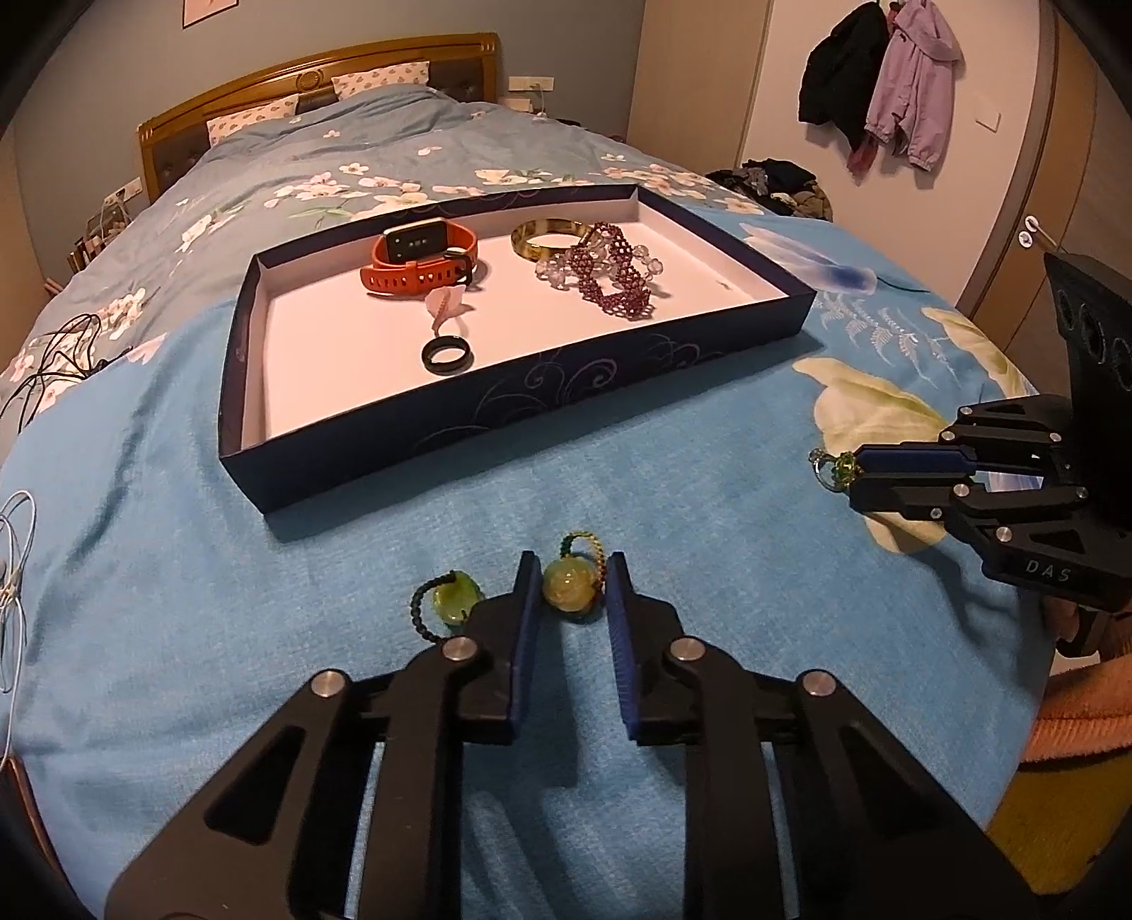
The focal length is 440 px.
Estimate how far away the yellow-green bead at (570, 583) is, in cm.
12.1
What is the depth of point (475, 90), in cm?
149.2
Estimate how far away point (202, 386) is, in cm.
16.4
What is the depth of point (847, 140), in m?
0.98
